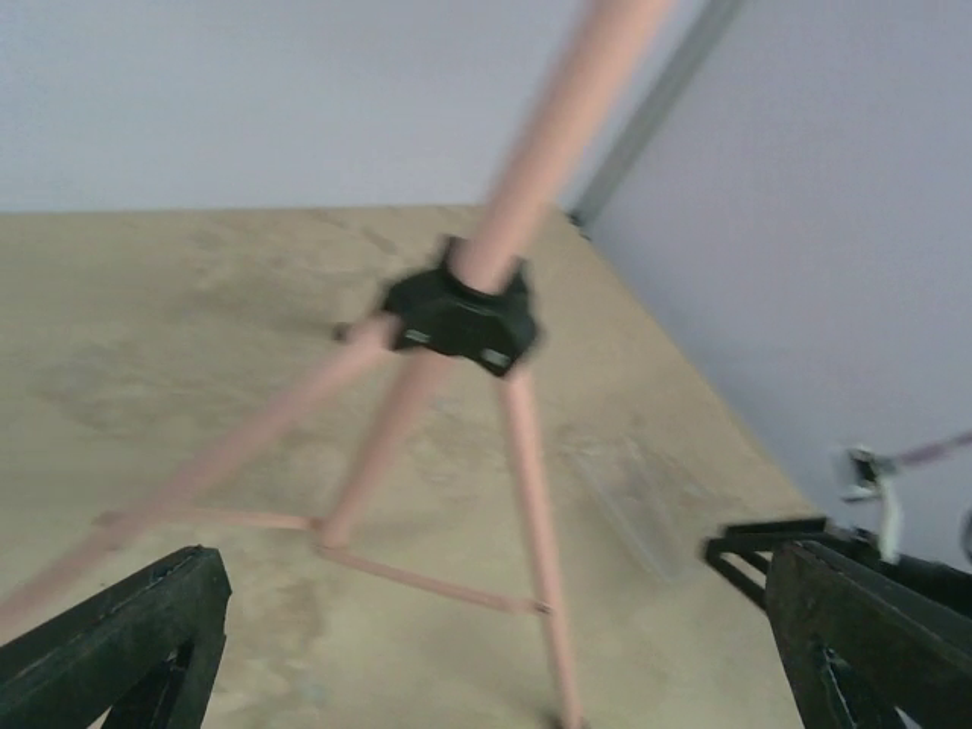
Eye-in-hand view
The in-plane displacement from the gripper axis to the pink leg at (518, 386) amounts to 1 centimeter right and 4 centimeters down.
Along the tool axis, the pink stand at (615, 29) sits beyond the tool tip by 10 centimeters.
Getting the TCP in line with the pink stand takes 3 centimeters right and 8 centimeters up.
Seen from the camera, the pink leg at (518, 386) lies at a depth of 24 centimeters.
